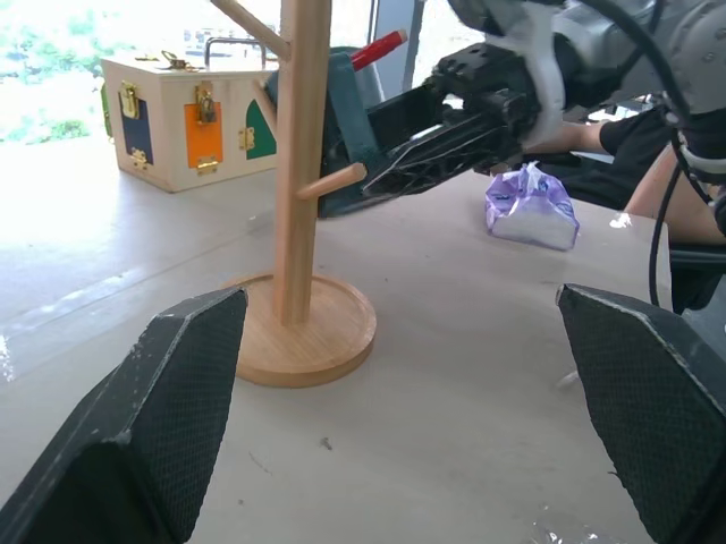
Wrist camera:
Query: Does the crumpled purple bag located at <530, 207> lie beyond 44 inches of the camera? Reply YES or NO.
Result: NO
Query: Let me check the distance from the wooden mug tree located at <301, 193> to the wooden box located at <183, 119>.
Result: about 12.0 inches
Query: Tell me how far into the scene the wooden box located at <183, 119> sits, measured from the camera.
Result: about 18.8 inches
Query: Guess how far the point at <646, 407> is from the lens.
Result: about 2.7 inches
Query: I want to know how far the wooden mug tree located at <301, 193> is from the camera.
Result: about 9.7 inches
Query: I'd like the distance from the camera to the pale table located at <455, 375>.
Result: about 11.4 inches
